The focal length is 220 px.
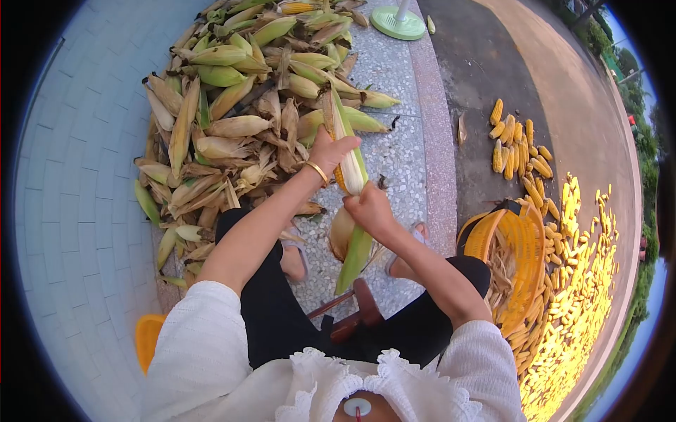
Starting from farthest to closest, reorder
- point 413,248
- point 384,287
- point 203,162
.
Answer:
point 384,287
point 203,162
point 413,248

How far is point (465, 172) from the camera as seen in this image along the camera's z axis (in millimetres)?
1018

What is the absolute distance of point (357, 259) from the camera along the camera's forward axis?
42.4 centimetres

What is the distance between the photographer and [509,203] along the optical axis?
2.266 ft

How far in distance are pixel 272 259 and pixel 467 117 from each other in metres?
1.245

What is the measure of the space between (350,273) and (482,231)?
654 millimetres

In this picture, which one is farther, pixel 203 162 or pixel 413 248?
pixel 203 162

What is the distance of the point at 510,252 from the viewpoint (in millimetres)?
916

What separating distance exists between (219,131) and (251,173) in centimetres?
17.2

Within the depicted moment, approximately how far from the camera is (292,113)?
2.043 ft

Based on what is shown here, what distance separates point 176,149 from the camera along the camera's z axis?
47.7 centimetres

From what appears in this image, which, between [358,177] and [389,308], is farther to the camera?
[389,308]

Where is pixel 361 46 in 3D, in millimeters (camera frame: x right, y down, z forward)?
(87, -814, 860)

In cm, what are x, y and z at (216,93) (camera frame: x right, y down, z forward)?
(-42.6, -39.1, 56.3)

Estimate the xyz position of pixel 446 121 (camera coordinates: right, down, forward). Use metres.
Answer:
(0.475, -0.407, 0.868)

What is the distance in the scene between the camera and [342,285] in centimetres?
42.7

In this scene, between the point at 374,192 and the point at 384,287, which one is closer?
the point at 374,192

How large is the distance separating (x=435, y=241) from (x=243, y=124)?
831 millimetres

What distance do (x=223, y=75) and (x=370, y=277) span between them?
87.7cm

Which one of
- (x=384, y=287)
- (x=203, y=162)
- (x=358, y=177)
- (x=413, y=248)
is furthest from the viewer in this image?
(x=384, y=287)

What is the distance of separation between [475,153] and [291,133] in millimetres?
943

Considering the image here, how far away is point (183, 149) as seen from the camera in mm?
496

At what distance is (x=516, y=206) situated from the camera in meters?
0.687
